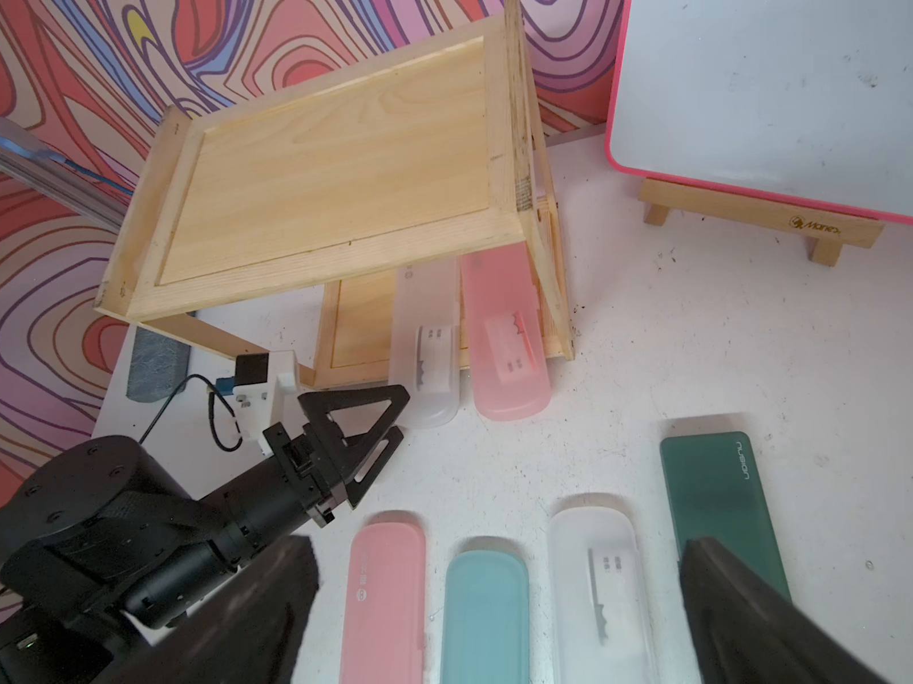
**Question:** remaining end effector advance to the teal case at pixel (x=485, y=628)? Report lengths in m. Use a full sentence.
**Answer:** The forward distance from the fingertips along the gripper's pointing direction to the teal case at pixel (x=485, y=628) is 0.131 m.

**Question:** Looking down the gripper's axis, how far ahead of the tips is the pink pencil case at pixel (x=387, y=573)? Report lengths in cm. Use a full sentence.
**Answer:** Depth-wise, along the approach, the pink pencil case at pixel (x=387, y=573) lies in front of the fingers by 16.8 cm.

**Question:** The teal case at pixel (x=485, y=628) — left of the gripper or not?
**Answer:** Yes

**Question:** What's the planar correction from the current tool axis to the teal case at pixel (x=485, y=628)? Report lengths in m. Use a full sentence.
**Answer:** To center the teal case at pixel (x=485, y=628) on the tool axis, the gripper moves 0.017 m to the left and 0.269 m down.

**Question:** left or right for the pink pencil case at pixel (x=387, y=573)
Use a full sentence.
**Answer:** Aligning the TCP with the pink pencil case at pixel (x=387, y=573) requires a shift to the left.

